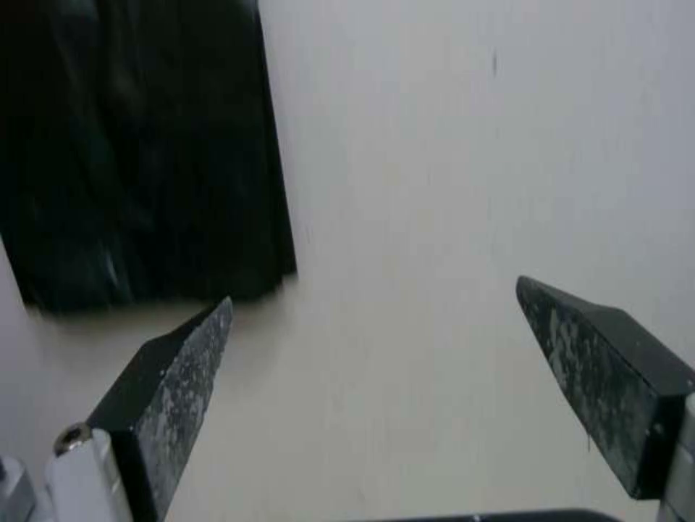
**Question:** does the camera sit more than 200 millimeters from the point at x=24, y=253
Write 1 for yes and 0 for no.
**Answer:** 1

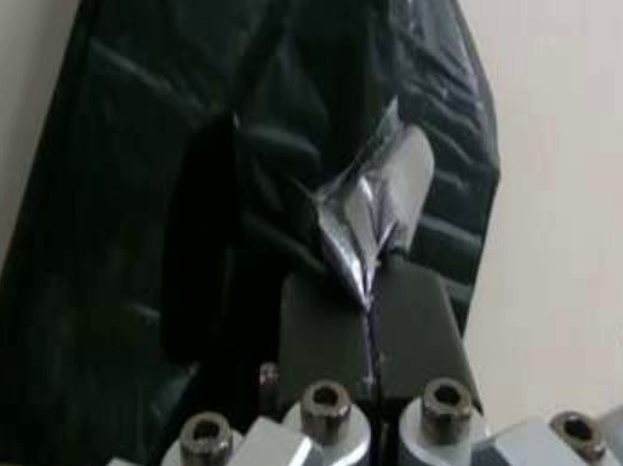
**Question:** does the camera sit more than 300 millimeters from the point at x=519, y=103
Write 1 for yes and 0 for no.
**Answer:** 1

